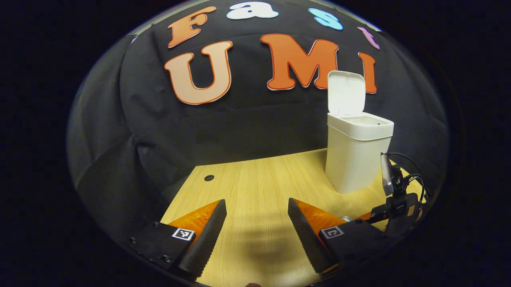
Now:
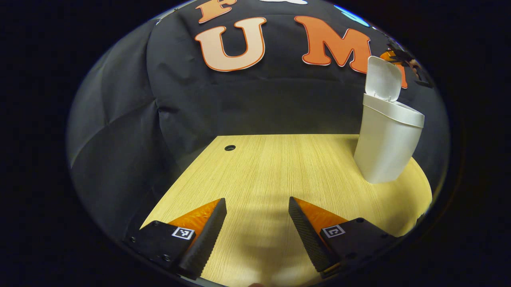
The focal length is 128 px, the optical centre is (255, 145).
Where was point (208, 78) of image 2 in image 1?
[180, 110]
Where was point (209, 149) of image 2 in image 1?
[190, 180]
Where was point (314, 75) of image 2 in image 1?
[279, 101]
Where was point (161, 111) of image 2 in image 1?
[140, 146]
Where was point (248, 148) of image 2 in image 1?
[226, 177]
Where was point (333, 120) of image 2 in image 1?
[302, 139]
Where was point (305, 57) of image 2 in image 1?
[270, 84]
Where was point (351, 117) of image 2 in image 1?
[319, 134]
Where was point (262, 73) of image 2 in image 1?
[231, 103]
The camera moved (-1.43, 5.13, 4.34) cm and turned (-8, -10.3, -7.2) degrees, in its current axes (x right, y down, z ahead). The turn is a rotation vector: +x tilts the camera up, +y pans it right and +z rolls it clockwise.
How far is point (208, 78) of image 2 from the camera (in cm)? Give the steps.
Same point in image 1: (180, 110)
Lens distortion: too large to triangulate
Estimated depth ~ 42.1 cm
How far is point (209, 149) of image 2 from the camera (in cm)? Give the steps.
Same point in image 1: (190, 180)
Lens distortion: too large to triangulate
Estimated depth ~ 52.4 cm
